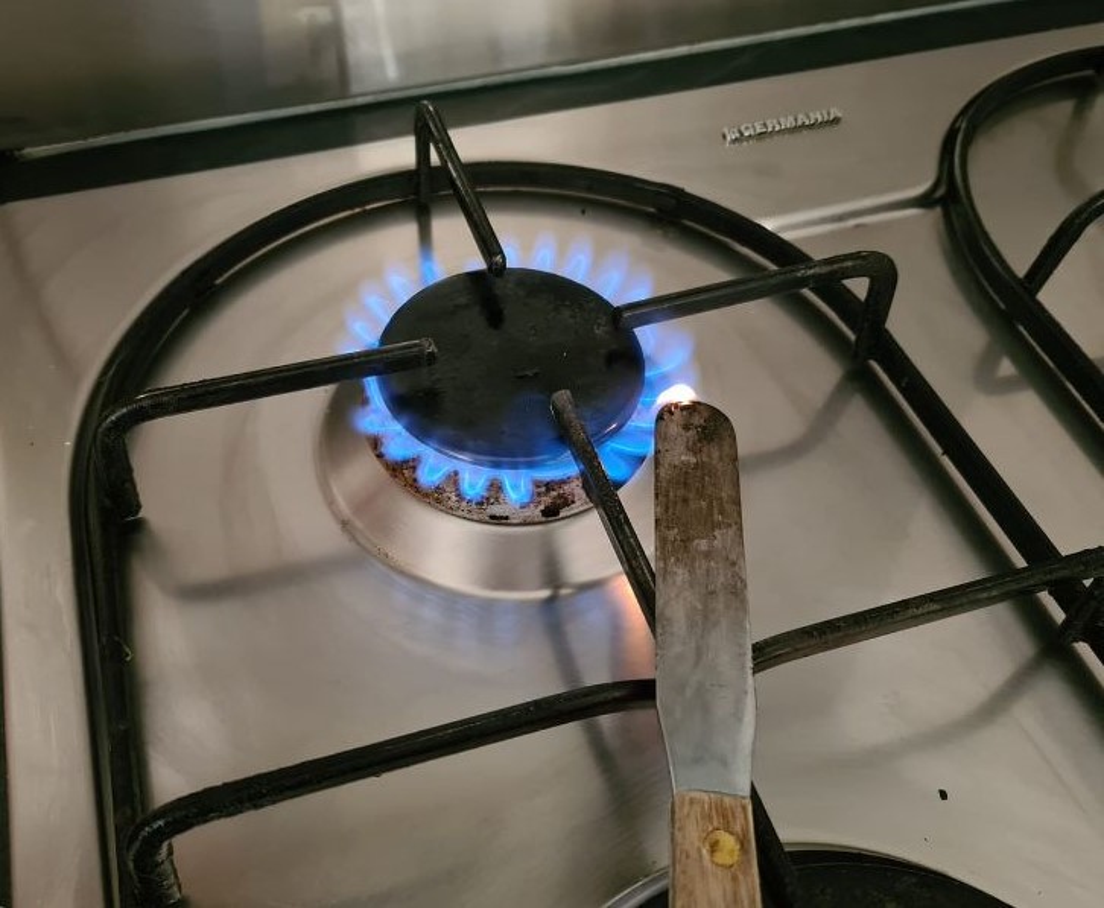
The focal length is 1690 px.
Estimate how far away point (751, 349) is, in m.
0.627
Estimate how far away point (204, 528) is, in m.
0.560
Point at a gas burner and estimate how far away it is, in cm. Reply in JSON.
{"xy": [514, 380], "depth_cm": 57.3}
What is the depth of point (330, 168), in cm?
66.8
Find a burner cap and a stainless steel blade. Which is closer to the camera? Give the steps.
Burner cap: pixel (513, 365), depth ~ 57.7 cm
Stainless steel blade: pixel (701, 603), depth ~ 48.8 cm
Compare the depths: 48.8 < 57.7
Closer: stainless steel blade
